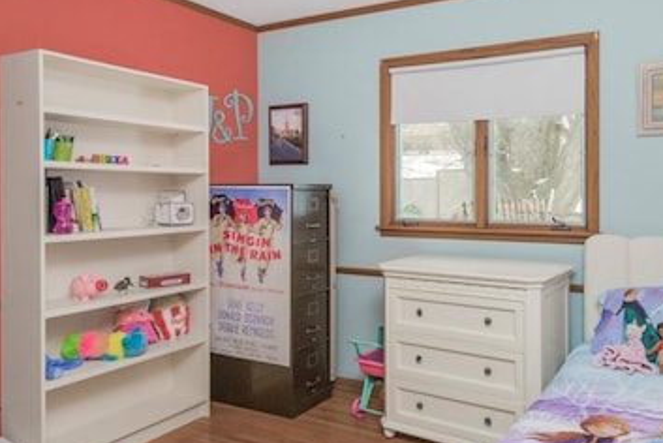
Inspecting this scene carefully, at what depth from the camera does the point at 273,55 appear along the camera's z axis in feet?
14.3

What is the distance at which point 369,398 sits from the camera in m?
3.52

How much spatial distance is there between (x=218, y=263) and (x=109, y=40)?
54.6 inches

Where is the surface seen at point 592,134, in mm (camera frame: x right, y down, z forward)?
(1381, -463, 3008)

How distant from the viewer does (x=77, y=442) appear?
303 cm

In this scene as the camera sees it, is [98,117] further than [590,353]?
Yes

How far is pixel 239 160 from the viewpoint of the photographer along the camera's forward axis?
4302mm

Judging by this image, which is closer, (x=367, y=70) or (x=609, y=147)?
(x=609, y=147)

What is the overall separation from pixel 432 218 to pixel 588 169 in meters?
1.01

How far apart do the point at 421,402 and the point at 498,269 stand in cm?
81

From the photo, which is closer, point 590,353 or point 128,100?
point 590,353

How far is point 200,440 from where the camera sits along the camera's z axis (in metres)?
3.28

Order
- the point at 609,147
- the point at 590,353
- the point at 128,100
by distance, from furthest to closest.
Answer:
1. the point at 128,100
2. the point at 609,147
3. the point at 590,353

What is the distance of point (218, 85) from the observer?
4176 mm

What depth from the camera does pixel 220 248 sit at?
379 centimetres

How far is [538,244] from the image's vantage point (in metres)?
3.21

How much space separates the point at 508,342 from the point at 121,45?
267 cm

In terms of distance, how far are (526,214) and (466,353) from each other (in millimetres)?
924

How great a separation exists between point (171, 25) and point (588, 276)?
9.41 feet

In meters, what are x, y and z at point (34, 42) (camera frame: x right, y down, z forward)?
(-1.42, -0.87, 3.19)

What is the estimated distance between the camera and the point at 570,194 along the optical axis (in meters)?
3.16

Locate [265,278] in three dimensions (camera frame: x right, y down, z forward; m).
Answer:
(-0.37, 0.34, 3.61)

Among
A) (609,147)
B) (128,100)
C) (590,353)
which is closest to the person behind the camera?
(590,353)
